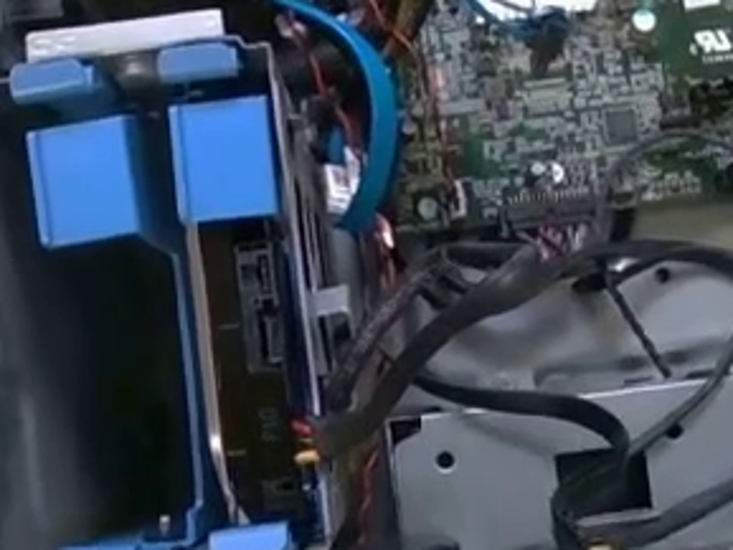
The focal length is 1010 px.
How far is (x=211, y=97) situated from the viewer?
0.741ft

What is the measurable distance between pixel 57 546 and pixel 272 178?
102 millimetres

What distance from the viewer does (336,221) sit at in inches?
11.46

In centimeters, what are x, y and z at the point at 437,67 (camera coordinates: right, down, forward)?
(2.5, -7.4, 36.0)

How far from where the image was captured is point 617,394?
0.873ft

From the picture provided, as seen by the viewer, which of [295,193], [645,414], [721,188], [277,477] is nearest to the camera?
[277,477]

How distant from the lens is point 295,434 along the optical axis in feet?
0.684

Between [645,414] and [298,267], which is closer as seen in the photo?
[298,267]

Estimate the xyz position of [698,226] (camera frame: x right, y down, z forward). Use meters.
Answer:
(0.120, -0.017, 0.363)

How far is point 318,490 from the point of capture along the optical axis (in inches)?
8.36

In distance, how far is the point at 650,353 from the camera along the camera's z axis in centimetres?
35.2

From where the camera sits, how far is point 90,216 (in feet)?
0.714

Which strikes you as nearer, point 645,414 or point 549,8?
point 645,414

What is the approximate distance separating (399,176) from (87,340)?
0.414 ft

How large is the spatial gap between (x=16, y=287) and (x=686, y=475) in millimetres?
177

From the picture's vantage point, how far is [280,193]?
0.729ft

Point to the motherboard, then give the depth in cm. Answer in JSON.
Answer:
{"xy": [711, 41], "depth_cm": 35.9}

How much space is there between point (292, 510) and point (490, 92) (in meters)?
0.193
